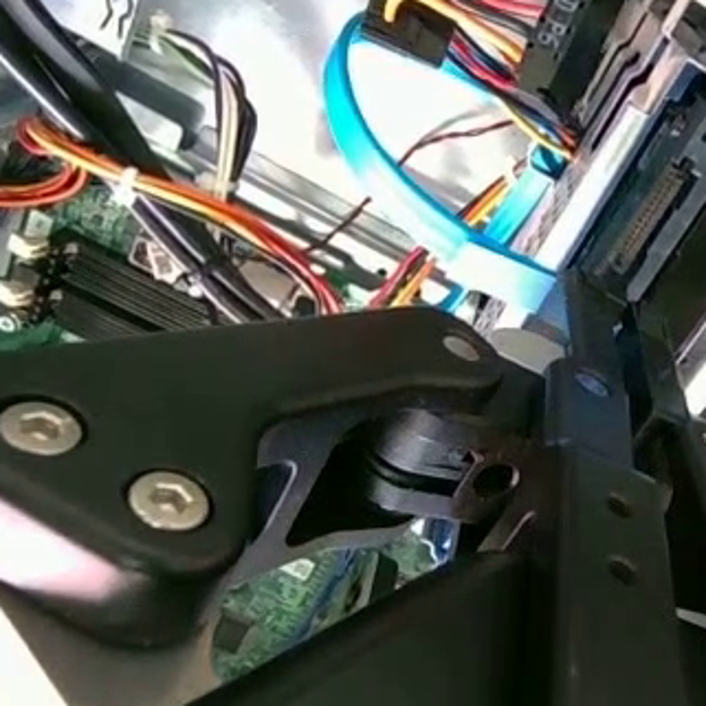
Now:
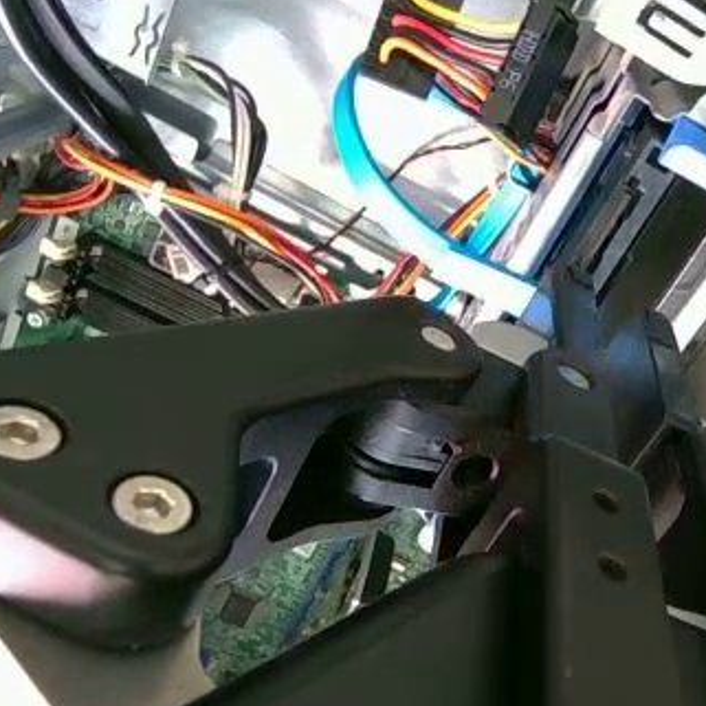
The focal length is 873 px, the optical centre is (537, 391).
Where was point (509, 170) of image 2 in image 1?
[529, 155]
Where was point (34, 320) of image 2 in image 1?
[5, 323]
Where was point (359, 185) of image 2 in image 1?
[361, 172]
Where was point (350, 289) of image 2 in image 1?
[350, 290]
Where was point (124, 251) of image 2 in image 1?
[102, 249]
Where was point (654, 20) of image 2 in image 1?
out of view
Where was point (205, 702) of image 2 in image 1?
on the gripper
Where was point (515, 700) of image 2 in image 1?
on the gripper
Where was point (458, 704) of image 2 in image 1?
on the gripper
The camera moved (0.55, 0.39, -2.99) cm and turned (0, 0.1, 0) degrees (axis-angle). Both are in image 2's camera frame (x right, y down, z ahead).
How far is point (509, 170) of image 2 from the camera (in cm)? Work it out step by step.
Match in image 1: (529, 155)
Lens distortion: small
Without the rotation = (529, 155) rotated by (0, -0.1, 0) degrees = (527, 155)
Shift in x = 527 - 509 = 18 px
Pixels from centre = 527 - 537 = -10 px
Depth = (focal length * move right - pixels from centre * move ahead) / shift = (873 * 0.55 - (-10) * (-2.99)) / 18 = (480.15 - 29.9) / 18 = 450.25 / 18 = 25.0 cm
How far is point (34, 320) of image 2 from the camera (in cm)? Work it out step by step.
Match in image 1: (5, 323)
Lens distortion: small
Without the rotation = (5, 323) rotated by (0, -0.1, 0) degrees = (3, 323)
Shift in x = 3 - 34 = -31 px
Pixels from centre = 3 - 537 = -534 px
Depth = (focal length * move right - pixels from centre * move ahead) / shift = (873 * 0.55 - (-534) * (-2.99)) / (-31) = (480.15 - 1596.66) / (-31) = -1116.51 / (-31) = 36.0 cm
